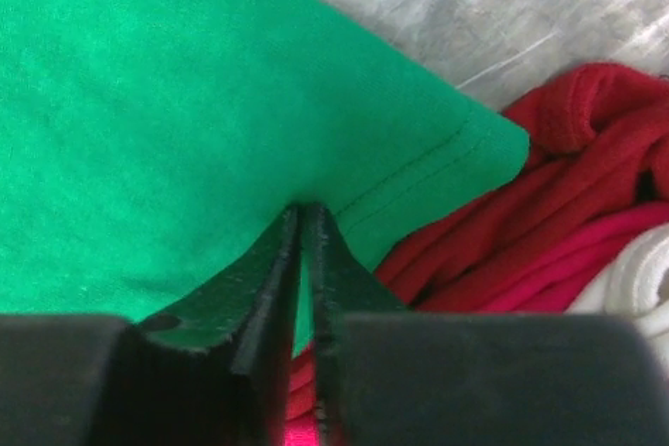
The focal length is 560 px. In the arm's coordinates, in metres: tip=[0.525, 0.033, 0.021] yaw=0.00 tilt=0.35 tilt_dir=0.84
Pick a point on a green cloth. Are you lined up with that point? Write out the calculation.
Green cloth: pixel (102, 96)
Where the gripper would land: (301, 207)
Offset right in the picture ≈ -0.044 m
Offset up in the picture ≈ 0.041 m
Picture right, in the arm's axes = (cos(yaw), sin(yaw)) = (cos(0.00), sin(0.00)) = (1.000, 0.000)
Picture up, in the arm's axes = (-sin(yaw), cos(yaw)) = (0.000, 1.000)
Move = offset right × picture right + offset up × picture up = -0.044 × (1.000, 0.000) + 0.041 × (0.000, 1.000) = (-0.044, 0.041) m
Goal = tip + move = (0.525, 0.033) + (-0.044, 0.041) = (0.481, 0.074) m
Length of the move = √((-0.044)² + 0.041²) = 0.060 m
Lined up (within 0.02 m)? 0.060 ≥ 0.02, so no
